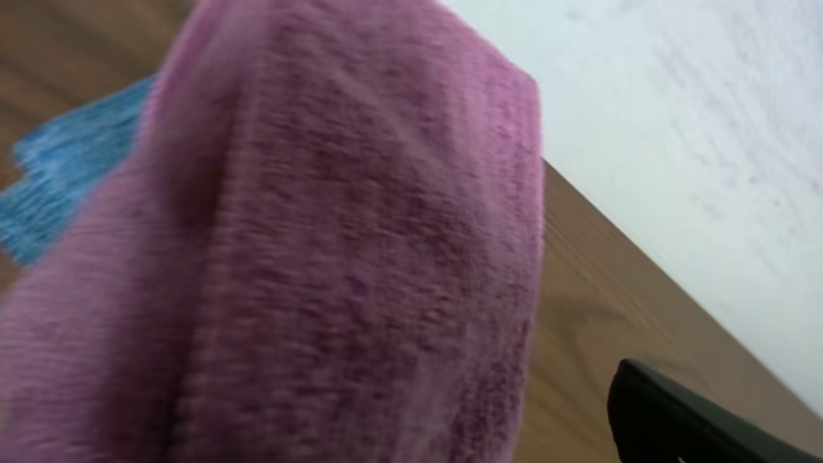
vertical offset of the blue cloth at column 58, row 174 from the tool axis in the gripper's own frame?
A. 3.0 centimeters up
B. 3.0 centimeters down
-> A. 3.0 centimeters up
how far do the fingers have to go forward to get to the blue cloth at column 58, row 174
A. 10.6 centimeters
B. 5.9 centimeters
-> B. 5.9 centimeters
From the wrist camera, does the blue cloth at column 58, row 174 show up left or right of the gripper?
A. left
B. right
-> A. left
